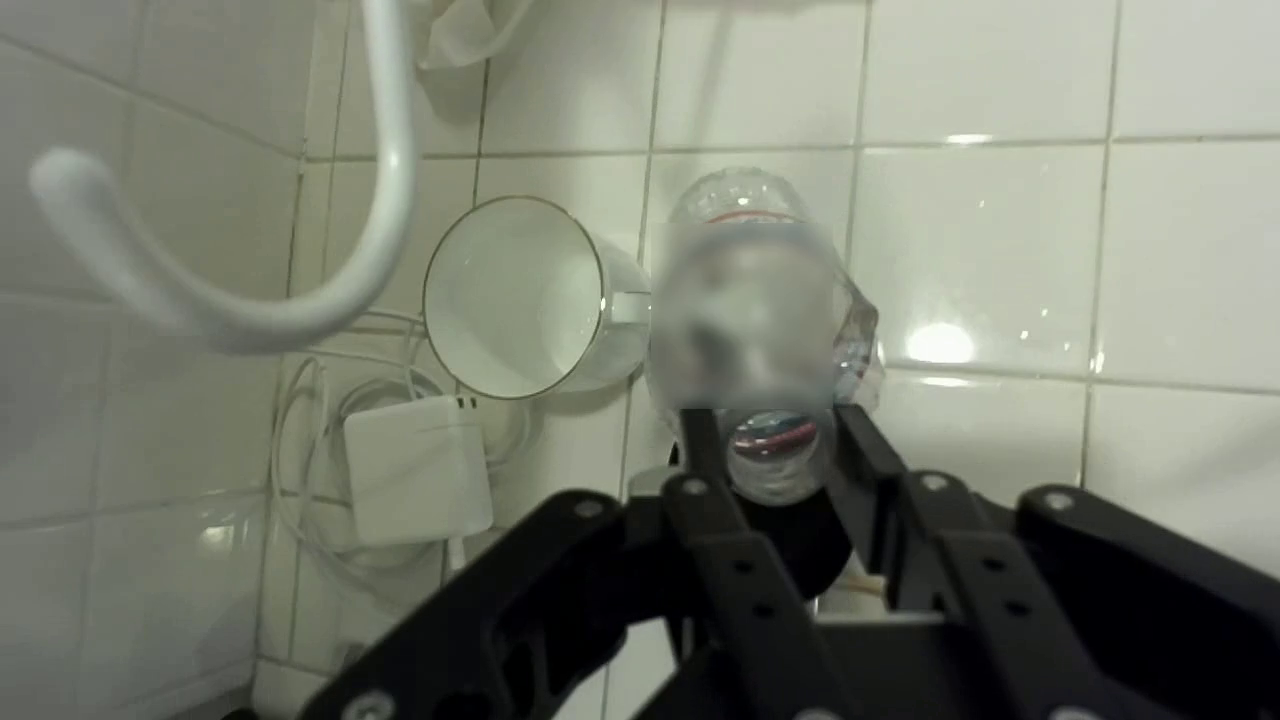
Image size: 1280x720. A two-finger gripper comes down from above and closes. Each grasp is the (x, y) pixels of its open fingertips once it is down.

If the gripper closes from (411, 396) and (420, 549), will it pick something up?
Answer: Yes

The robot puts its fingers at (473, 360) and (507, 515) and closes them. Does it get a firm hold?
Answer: No

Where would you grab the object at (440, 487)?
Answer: [[435, 548], [437, 391]]

